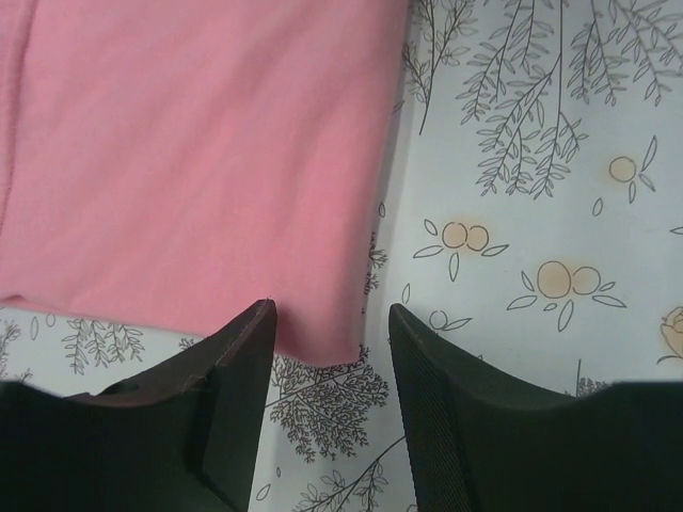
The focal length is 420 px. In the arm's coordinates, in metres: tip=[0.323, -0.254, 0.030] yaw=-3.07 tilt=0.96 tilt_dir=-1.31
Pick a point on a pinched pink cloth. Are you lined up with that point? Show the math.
Pinched pink cloth: pixel (193, 144)
Going straight down, the gripper lands at: (330, 310)
Offset right in the image ≈ -0.065 m
Offset up in the image ≈ 0.070 m
Image right, in the arm's axes = (cos(yaw), sin(yaw)) = (cos(-3.07), sin(-3.07)) = (-0.997, -0.072)
Image up, in the arm's axes = (-sin(yaw), cos(yaw)) = (0.072, -0.997)
Move = offset right × image right + offset up × image up = -0.065 × (-0.997, -0.072) + 0.070 × (0.072, -0.997) = (0.070, -0.065) m
New position = tip + move = (0.323, -0.254) + (0.070, -0.065) = (0.393, -0.319) m
Distance to move = √(0.070² + (-0.065)²) = 0.096 m
Lined up (within 0.02 m)? 0.096 ≥ 0.02, so no
